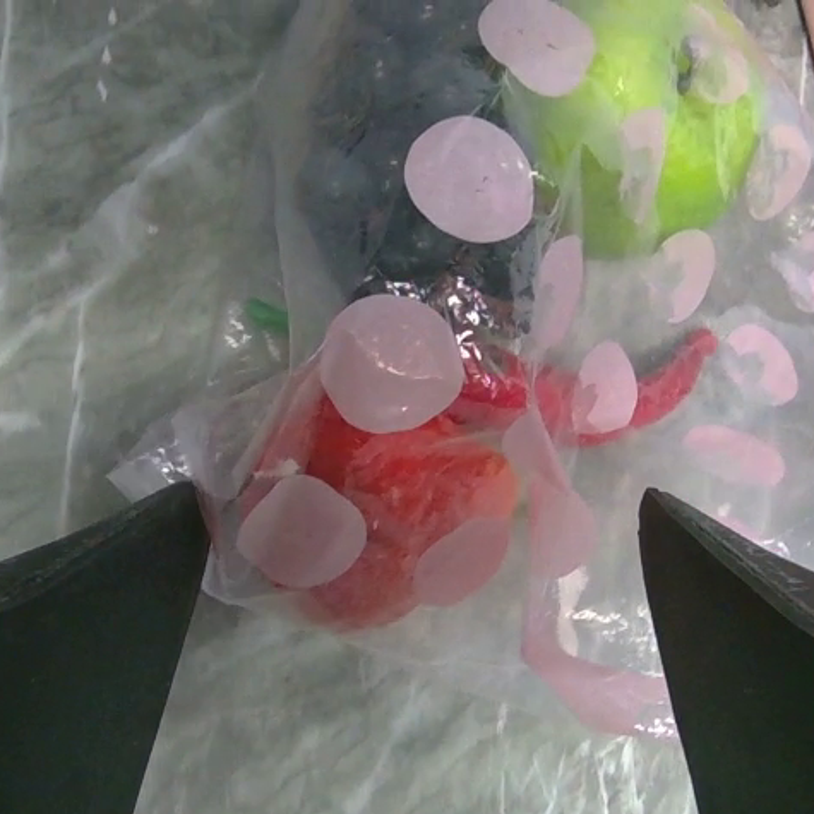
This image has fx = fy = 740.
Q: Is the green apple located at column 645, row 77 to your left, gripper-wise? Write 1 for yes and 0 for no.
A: 0
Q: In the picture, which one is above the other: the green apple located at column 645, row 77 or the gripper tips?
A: The green apple located at column 645, row 77.
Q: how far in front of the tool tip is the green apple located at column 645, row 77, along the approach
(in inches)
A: Approx. 3.4 inches.
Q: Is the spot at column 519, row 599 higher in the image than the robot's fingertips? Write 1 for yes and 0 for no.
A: 0.
